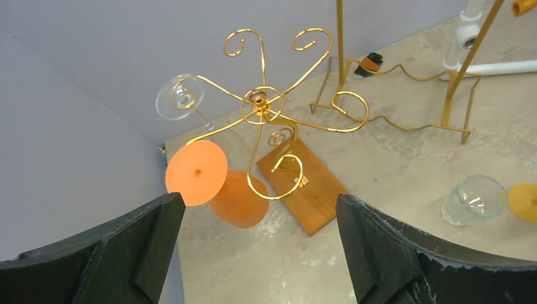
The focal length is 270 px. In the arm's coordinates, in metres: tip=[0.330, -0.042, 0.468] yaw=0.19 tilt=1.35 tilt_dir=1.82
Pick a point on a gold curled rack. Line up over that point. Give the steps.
Gold curled rack: at (261, 107)
Going straight down, the gripper lands at: (327, 274)
Gap right in the picture ≈ -0.039 m
Gap up in the picture ≈ 0.166 m
Picture right, in the arm's axes = (cos(yaw), sin(yaw)) = (cos(0.19), sin(0.19)) = (0.982, 0.189)
Picture up, in the arm's axes = (-sin(yaw), cos(yaw)) = (-0.189, 0.982)
Move = gap right * picture right + gap up * picture up = -0.039 * (0.982, 0.189) + 0.166 * (-0.189, 0.982) = (-0.070, 0.156) m
Target = tip + move = (0.330, -0.042) + (-0.070, 0.156) = (0.260, 0.114) m
Distance to move = sqrt((-0.070)^2 + 0.156^2) = 0.171 m
Lined up before the move (within 0.02 m)? 0.171 >= 0.02, so no
